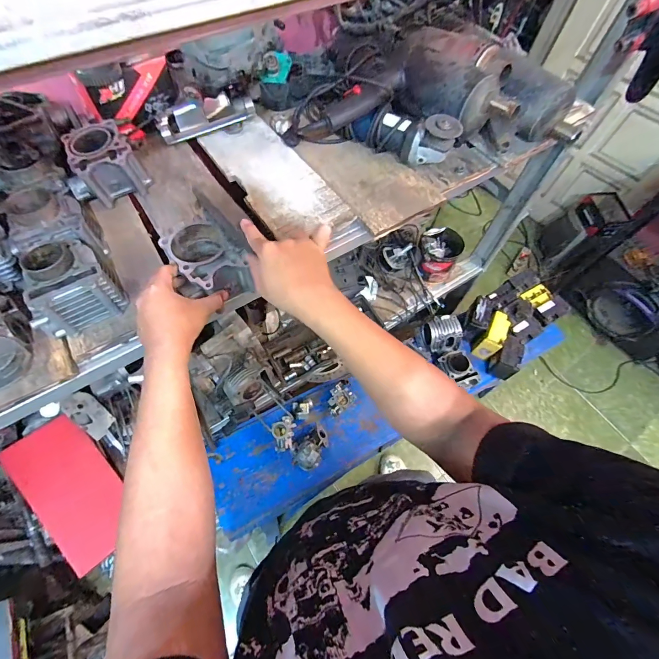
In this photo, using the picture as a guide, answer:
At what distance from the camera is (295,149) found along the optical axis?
2.355 ft

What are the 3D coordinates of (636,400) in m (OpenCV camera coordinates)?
(1.355, 0.311, 1.528)

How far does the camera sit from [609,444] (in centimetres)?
148.0

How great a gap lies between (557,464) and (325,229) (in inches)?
13.53

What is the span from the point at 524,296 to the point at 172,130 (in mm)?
1136

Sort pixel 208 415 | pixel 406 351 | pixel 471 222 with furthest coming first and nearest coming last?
1. pixel 471 222
2. pixel 208 415
3. pixel 406 351

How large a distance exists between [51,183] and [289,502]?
879mm

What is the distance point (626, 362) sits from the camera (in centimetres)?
156.6

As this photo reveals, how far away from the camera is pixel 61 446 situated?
0.921 metres

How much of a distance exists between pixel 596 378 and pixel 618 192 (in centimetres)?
89.5

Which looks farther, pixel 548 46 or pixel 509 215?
pixel 548 46

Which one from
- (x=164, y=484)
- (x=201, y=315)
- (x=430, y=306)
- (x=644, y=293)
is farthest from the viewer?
(x=644, y=293)

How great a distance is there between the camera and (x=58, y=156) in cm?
60.1

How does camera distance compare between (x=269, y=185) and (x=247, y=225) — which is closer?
(x=247, y=225)

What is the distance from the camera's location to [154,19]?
23.1 centimetres

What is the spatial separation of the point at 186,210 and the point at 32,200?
0.223 metres

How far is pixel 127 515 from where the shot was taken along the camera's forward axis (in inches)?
13.01

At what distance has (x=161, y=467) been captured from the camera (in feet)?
1.127

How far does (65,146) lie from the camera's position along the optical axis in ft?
1.929

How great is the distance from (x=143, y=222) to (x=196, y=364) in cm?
35.0

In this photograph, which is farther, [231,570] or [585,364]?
[585,364]

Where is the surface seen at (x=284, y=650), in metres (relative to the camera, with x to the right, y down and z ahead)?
(-0.033, 0.236, 0.255)

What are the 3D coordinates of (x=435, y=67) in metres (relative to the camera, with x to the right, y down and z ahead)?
(0.198, -0.490, 0.648)
